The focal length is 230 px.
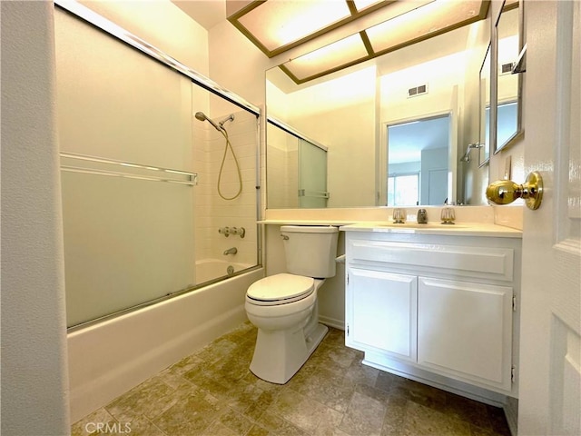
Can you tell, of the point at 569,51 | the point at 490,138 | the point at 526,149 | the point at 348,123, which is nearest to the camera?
the point at 569,51

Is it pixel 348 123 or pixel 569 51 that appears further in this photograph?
pixel 348 123

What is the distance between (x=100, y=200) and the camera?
1179 millimetres

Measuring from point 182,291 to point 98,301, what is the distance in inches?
16.7

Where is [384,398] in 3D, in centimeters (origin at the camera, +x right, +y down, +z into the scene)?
(45, 86, 108)

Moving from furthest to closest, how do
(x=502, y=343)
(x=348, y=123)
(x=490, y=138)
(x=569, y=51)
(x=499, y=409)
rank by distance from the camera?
(x=348, y=123) > (x=490, y=138) > (x=499, y=409) > (x=502, y=343) > (x=569, y=51)

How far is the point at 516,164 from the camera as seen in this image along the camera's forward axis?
0.93 m

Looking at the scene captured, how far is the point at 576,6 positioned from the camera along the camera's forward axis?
0.31 meters

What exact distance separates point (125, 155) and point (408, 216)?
1.76 metres

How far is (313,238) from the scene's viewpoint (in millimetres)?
1548

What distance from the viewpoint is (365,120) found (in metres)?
1.70

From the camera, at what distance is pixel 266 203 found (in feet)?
6.82

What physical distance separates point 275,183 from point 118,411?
1736mm

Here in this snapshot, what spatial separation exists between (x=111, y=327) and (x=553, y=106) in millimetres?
1648

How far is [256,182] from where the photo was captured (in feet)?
6.88

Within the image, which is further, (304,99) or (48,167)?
(304,99)

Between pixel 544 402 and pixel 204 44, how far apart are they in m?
3.03

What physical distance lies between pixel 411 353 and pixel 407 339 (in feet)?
0.21

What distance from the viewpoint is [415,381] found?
3.87 feet

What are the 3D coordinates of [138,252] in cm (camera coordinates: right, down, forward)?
(-90, 21, 133)

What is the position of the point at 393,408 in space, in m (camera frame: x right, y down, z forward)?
(0.47, 0.86, 1.02)

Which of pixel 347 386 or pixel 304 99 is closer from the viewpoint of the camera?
pixel 347 386

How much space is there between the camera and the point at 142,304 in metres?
1.26
